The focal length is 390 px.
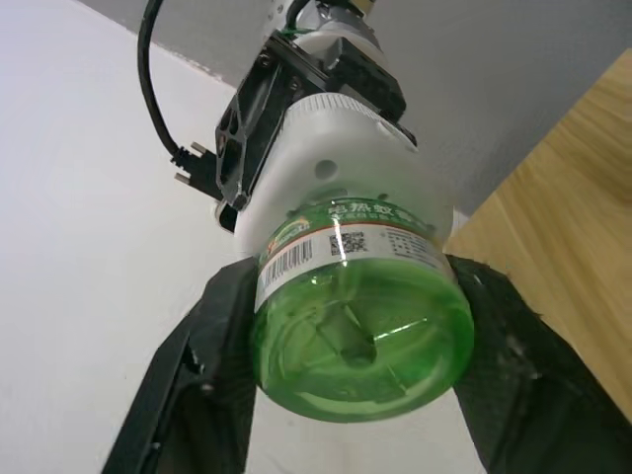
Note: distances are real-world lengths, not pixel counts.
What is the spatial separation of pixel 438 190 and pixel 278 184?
0.040 metres

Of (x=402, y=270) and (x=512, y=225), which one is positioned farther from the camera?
(x=512, y=225)

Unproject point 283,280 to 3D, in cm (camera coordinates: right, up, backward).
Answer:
(-0.5, -0.8, -6.8)

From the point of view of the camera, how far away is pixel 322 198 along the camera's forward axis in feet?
0.321

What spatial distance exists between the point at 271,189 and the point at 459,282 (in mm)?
49

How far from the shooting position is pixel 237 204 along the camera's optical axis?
0.362 ft

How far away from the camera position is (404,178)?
0.098 meters

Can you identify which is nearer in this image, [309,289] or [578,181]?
[309,289]

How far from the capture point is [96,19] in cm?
58.2

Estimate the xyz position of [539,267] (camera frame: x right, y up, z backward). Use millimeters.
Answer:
(219, -29, -371)

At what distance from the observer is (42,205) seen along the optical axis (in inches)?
12.15

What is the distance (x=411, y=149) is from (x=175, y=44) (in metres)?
0.593

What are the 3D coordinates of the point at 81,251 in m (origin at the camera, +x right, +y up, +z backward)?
(-0.176, -0.011, -0.292)

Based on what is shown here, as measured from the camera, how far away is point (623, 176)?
0.326 metres

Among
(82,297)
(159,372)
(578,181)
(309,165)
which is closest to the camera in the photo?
(159,372)

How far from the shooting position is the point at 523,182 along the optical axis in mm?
460

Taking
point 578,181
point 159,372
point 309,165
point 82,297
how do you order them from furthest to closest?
1. point 578,181
2. point 82,297
3. point 309,165
4. point 159,372

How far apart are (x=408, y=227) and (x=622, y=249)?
1.028 ft

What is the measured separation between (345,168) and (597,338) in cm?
28.9

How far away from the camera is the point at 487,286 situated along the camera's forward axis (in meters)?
0.073

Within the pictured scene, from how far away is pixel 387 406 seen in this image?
7.9 cm

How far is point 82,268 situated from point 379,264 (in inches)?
11.13

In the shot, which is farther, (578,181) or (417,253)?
(578,181)
